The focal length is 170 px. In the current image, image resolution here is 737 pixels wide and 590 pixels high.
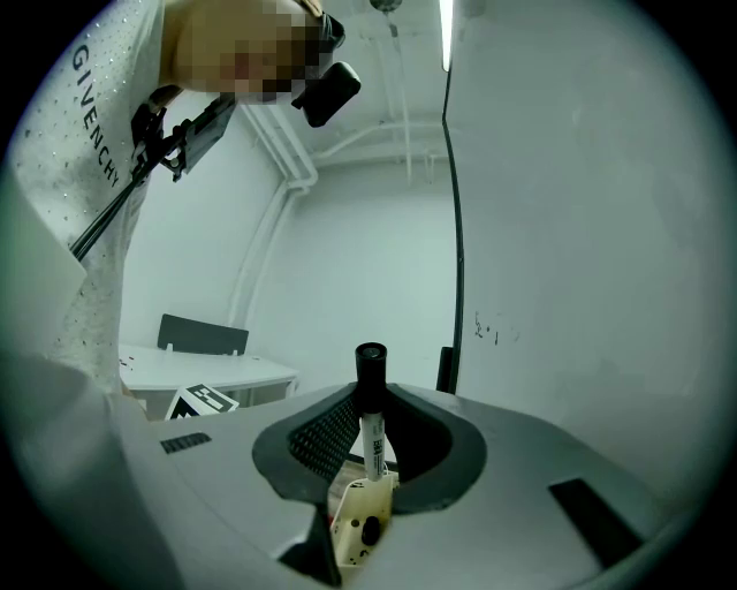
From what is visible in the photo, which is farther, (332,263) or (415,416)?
(332,263)

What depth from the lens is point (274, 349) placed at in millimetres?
1681

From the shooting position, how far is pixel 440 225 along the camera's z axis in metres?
1.640

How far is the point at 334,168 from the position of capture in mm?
2135

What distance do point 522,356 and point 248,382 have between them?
4.808 feet

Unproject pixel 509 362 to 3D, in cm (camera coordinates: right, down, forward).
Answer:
(9.2, 4.6, 9.1)

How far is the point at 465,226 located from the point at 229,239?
200.9cm

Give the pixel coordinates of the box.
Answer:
(358, 527)

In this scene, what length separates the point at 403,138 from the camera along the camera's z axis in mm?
1642

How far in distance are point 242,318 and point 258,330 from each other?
0.227m

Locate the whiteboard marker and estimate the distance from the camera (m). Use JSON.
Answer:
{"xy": [369, 407], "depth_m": 0.096}

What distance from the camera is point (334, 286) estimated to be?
1.707 m

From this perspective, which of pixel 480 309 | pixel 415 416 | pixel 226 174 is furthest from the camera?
pixel 226 174

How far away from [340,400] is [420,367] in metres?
1.488

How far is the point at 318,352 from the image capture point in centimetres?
158.8

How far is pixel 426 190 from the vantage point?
1776 mm

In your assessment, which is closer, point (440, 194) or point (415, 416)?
point (415, 416)

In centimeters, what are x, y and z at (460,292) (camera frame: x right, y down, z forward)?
(11.6, -0.1, 20.8)

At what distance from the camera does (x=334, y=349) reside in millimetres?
1565
